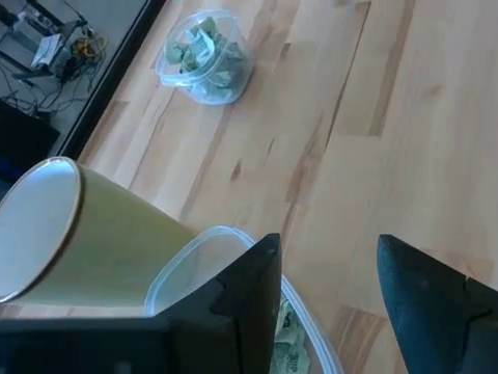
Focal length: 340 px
- offset from gripper axis to the pale yellowish cup at pixel (53, 249): left by 15 cm; down by 4 cm
- axial distance tip to the pale yellowish cup at pixel (53, 249): 6 cm
